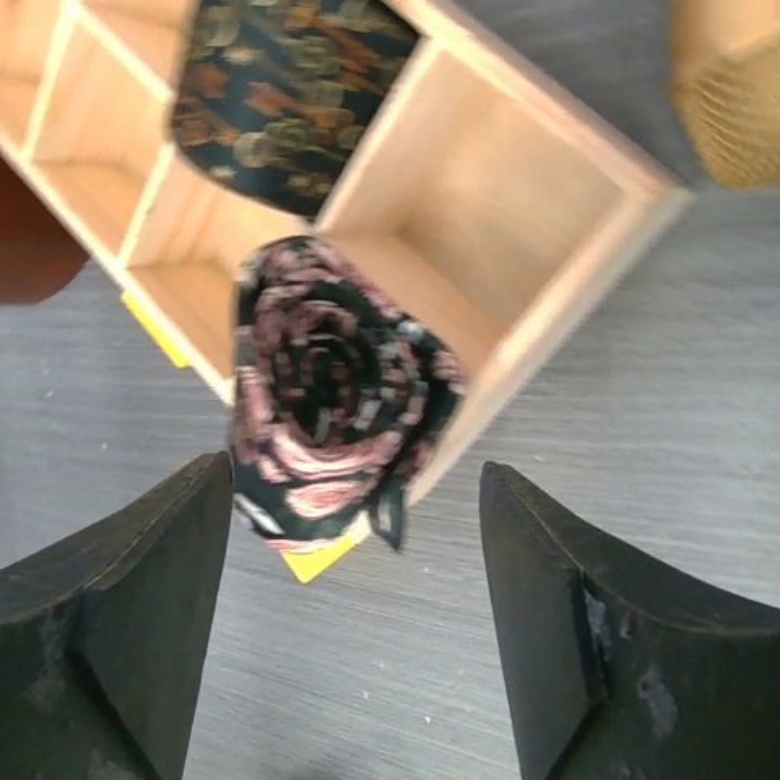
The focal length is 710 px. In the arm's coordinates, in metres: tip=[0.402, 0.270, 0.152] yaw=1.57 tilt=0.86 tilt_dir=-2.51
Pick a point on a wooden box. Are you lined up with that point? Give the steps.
Wooden box: at (496, 210)
Going straight down, the gripper lands at: (563, 372)
Error right in the picture: about -0.028 m
Error up in the picture: about 0.058 m
Picture right, in the arm's axes = (cos(yaw), sin(yaw)) = (cos(1.57), sin(1.57)) = (0.001, 1.000)
Picture up, in the arm's axes = (-sin(yaw), cos(yaw)) = (-1.000, 0.001)
Move = error right * picture right + error up * picture up = -0.028 * (0.001, 1.000) + 0.058 * (-1.000, 0.001) = (-0.058, -0.028) m
Target = tip + move = (0.402, 0.270) + (-0.058, -0.028) = (0.344, 0.242) m
Length of the move = sqrt((-0.058)^2 + (-0.028)^2) = 0.064 m
Lined up (within 0.02 m)? 0.064 >= 0.02, so no
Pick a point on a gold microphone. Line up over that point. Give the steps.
Gold microphone: at (779, 57)
Going straight down, the gripper lands at: (563, 372)
Error right in the picture: about 0.063 m
Error up in the picture: about 0.090 m
Picture right, in the arm's axes = (cos(yaw), sin(yaw)) = (cos(1.57), sin(1.57)) = (0.001, 1.000)
Picture up, in the arm's axes = (-sin(yaw), cos(yaw)) = (-1.000, 0.001)
Move = error right * picture right + error up * picture up = 0.063 * (0.001, 1.000) + 0.090 * (-1.000, 0.001) = (-0.090, 0.063) m
Target = tip + move = (0.402, 0.270) + (-0.090, 0.063) = (0.312, 0.333) m
Length of the move = sqrt((-0.090)^2 + 0.063^2) = 0.110 m
Lined up already (within 0.02 m)? 0.110 >= 0.02, so no
